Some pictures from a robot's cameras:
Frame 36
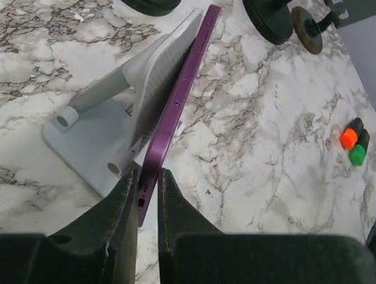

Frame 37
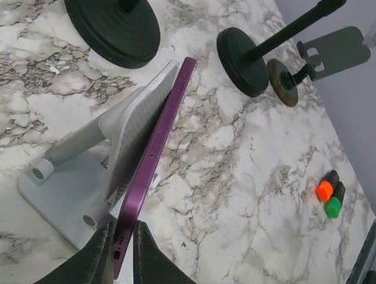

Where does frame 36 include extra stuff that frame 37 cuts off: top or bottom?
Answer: bottom
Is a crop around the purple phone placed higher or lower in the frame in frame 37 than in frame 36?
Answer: lower
